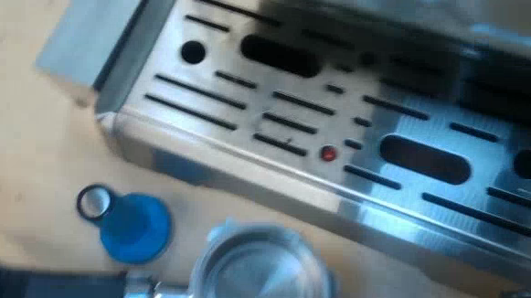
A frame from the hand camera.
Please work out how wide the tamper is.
4.9 centimetres.
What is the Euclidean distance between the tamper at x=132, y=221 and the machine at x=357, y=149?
15.1 centimetres.
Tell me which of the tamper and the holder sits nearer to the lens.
The holder.
